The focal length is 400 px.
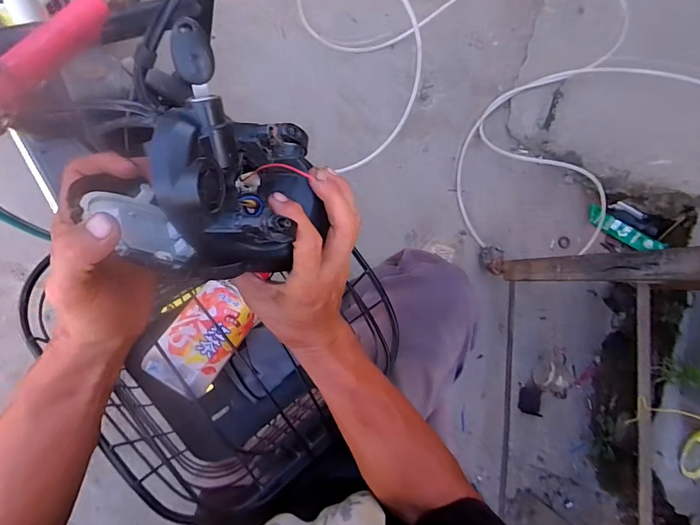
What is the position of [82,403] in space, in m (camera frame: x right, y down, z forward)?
(-0.208, 0.109, 0.315)

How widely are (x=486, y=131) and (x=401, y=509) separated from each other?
1.139 metres

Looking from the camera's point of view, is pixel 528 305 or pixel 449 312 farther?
pixel 528 305

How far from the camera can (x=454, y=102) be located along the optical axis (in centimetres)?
126.4

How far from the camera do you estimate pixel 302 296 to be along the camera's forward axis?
1.088 ft

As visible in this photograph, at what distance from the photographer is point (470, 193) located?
4.138 feet

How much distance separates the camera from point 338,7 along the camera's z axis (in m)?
1.234

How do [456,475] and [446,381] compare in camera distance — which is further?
[446,381]

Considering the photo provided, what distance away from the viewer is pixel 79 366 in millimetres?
298

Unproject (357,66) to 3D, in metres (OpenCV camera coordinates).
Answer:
(0.023, -0.603, 1.239)

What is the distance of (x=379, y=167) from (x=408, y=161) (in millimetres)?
93

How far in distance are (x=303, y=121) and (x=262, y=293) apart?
3.005ft

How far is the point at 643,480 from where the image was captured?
1.112 meters

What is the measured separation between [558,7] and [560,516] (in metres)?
1.592

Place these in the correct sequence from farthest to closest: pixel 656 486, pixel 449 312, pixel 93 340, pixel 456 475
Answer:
pixel 656 486, pixel 449 312, pixel 456 475, pixel 93 340

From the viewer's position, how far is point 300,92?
3.924ft

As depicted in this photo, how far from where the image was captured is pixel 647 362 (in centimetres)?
111.6

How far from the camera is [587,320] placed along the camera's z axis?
4.076 ft

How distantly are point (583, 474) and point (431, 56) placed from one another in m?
1.339

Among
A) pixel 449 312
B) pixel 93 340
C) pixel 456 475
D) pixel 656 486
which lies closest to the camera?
pixel 93 340

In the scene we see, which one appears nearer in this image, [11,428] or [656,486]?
[11,428]

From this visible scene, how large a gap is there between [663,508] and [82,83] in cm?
158.9

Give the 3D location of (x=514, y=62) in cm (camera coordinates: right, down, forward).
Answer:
(53.3, -64.8, 130.6)
